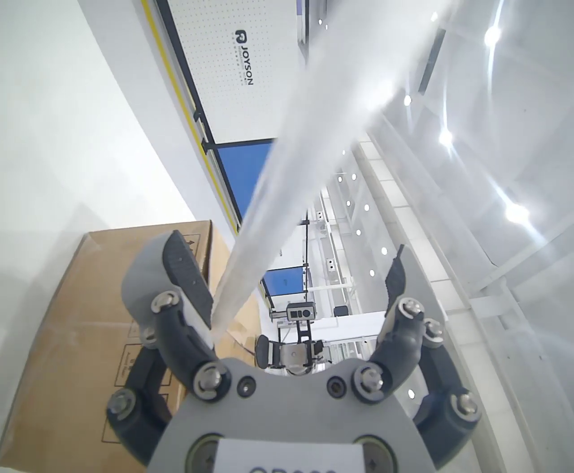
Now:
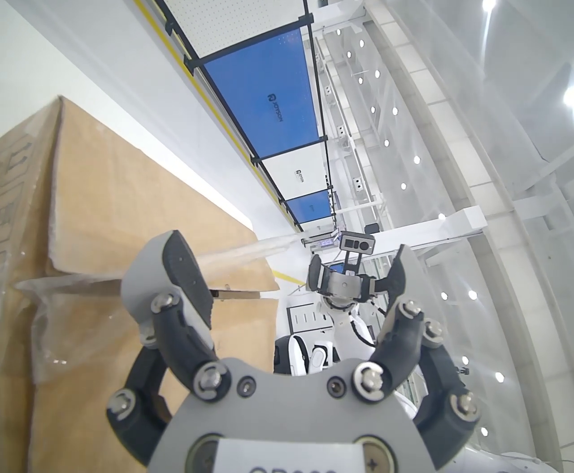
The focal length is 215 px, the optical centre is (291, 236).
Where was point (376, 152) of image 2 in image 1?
[349, 238]
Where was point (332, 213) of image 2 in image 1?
[304, 290]
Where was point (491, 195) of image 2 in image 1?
[449, 291]
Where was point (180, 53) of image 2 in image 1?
[200, 136]
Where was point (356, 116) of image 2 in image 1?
[334, 206]
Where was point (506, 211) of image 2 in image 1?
[464, 308]
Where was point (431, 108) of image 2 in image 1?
[396, 210]
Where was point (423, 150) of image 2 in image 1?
[390, 244]
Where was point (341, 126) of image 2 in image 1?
[320, 211]
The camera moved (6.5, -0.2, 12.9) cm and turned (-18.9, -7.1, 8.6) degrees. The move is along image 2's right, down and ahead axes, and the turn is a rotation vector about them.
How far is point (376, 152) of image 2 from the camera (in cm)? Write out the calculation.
Match in image 1: (349, 238)
Lens distortion: small
Corrected for the turn = (349, 238) rotated by (18.9, 7.1, -8.6) degrees = (377, 151)
Disparity in x = 377 - 376 = 1 px, too small to triangulate
Estimated depth ≈ 686.7 cm
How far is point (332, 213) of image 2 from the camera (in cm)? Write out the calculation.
Match in image 1: (304, 290)
Lens distortion: small
Corrected for the turn = (304, 290) rotated by (18.9, 7.1, -8.6) degrees = (333, 214)
Disparity in x = 333 - 332 = 1 px, too small to triangulate
Estimated depth ≈ 520.6 cm
